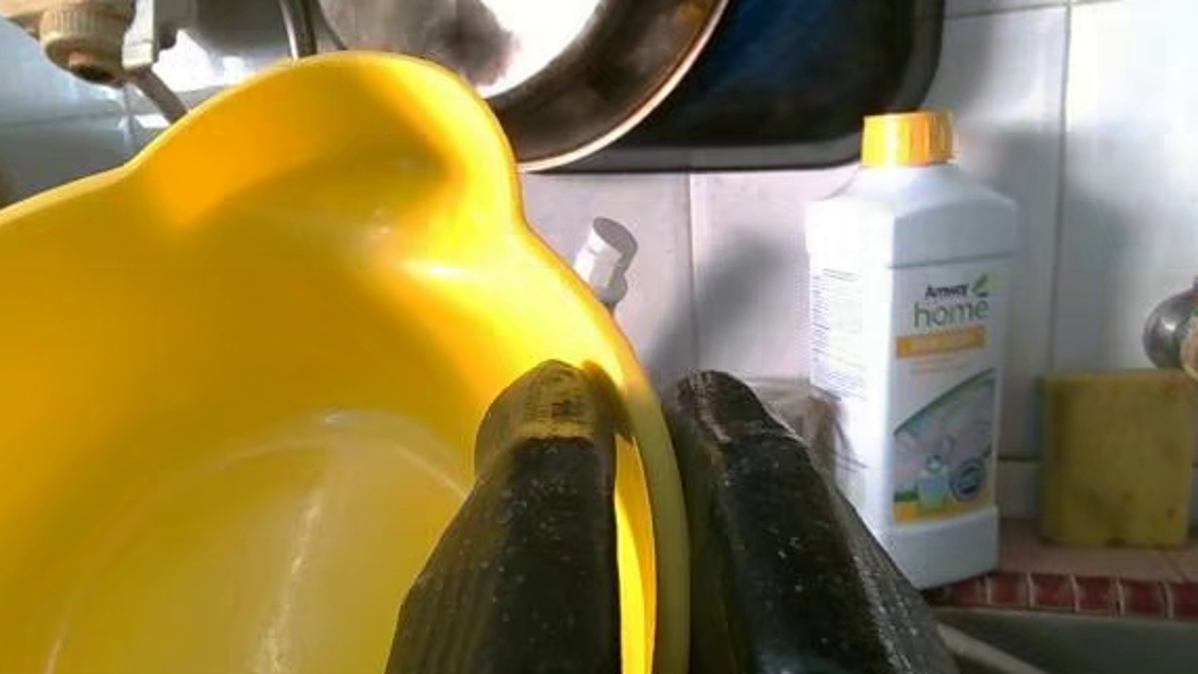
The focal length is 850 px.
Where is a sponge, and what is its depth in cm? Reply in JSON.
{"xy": [1117, 427], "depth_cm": 42.2}
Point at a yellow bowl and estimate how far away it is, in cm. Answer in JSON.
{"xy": [194, 381], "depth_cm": 14.2}
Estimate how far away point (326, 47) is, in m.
0.503
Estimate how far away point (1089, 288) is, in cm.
43.9
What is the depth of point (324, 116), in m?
0.126
